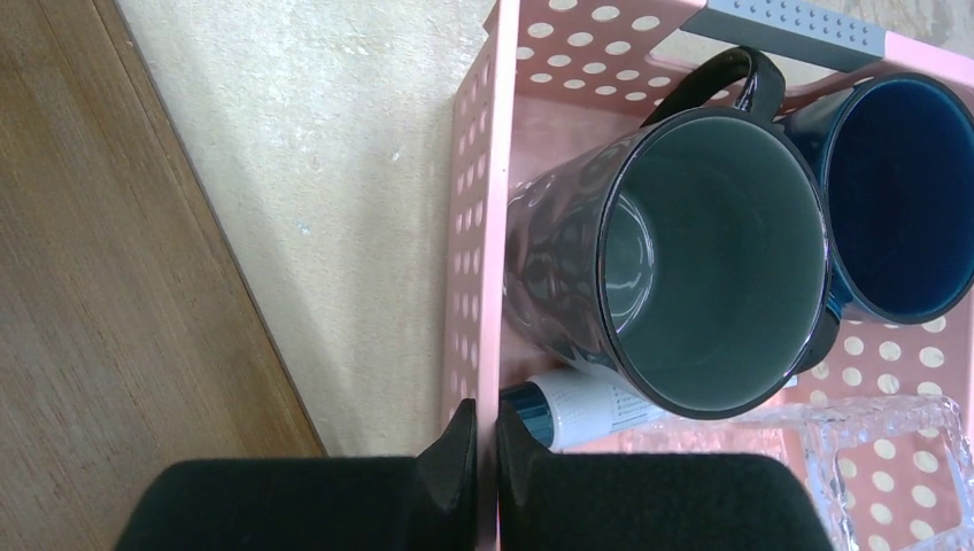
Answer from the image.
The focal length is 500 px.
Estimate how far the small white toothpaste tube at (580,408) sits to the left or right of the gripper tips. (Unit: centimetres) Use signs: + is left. -3.6
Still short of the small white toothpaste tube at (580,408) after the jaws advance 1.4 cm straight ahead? yes
